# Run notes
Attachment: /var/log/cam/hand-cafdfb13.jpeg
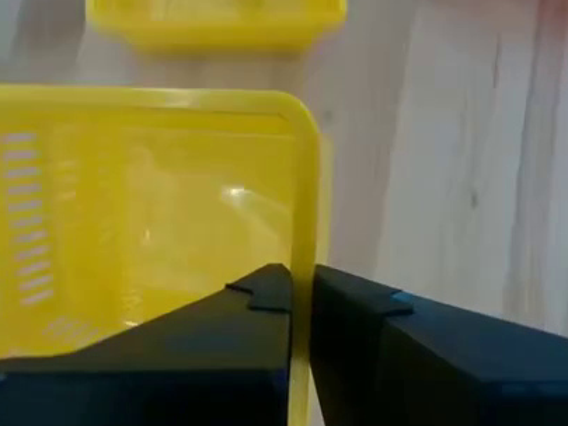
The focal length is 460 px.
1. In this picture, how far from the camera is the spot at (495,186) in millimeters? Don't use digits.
three hundred forty-five millimetres
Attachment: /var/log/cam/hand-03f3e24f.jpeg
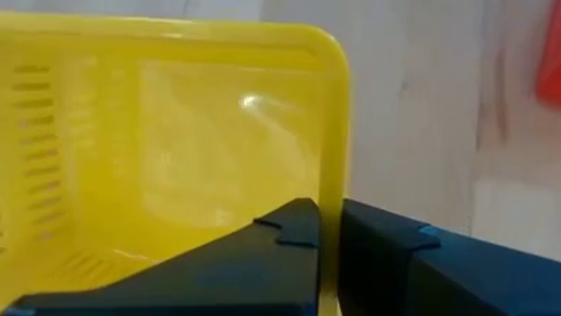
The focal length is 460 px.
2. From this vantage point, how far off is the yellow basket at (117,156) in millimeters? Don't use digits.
one hundred eighty-two millimetres
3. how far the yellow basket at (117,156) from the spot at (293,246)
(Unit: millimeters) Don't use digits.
one hundred thirty-six millimetres
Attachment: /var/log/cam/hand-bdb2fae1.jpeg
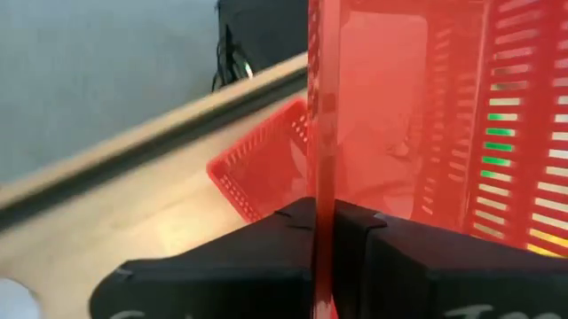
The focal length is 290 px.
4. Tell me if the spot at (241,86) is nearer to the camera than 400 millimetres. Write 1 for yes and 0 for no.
1
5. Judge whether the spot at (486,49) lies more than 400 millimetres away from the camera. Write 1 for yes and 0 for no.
0
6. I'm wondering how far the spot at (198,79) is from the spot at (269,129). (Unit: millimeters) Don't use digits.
nine hundred three millimetres
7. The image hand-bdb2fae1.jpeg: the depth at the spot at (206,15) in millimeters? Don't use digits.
one thousand seventy-seven millimetres
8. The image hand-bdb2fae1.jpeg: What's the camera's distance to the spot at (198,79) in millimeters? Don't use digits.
one thousand seventy-four millimetres
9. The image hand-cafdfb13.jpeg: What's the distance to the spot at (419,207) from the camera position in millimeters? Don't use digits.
three hundred thirty-five millimetres
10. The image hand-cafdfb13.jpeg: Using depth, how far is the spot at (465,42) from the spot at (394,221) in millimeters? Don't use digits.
one hundred fifty-four millimetres
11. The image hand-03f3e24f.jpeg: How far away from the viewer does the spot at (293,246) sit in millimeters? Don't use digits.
sixty-five millimetres
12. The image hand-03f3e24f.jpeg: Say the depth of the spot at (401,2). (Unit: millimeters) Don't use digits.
three hundred three millimetres
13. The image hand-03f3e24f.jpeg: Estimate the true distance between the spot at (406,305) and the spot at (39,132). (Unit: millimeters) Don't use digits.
one hundred fifty-five millimetres
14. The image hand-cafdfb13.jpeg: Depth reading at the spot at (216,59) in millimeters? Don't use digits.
three hundred thirty-one millimetres
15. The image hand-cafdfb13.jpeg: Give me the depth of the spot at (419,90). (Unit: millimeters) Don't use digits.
three hundred forty-seven millimetres
